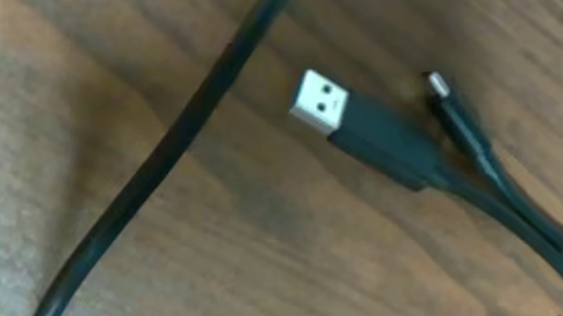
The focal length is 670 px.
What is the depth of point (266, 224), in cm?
16.7
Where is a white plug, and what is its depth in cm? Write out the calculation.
Location: (321, 97)
Edge pixels: (299, 90), (341, 116)
Span in pixels = √((341 - 299)² + (116 - 90)²) = 49 px
Actual span ≈ 1.2 cm
Distance = focal length × actual span / span in pixels = 670 × 1.2 / 49 = 16.4 cm
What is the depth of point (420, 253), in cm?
17.8
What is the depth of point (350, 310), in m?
0.17
